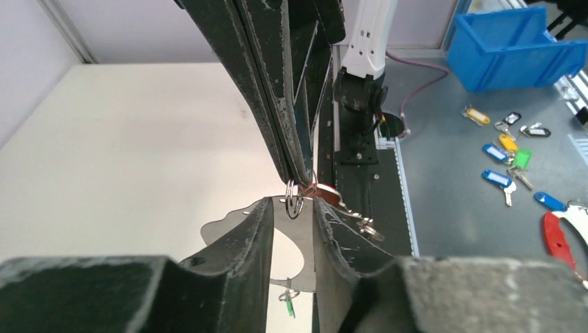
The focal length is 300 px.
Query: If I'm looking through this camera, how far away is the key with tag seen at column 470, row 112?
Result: The key with tag seen at column 470, row 112 sits about 0.633 m away.
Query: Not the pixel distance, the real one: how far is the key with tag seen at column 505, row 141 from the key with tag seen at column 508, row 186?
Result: Close to 0.111 m.
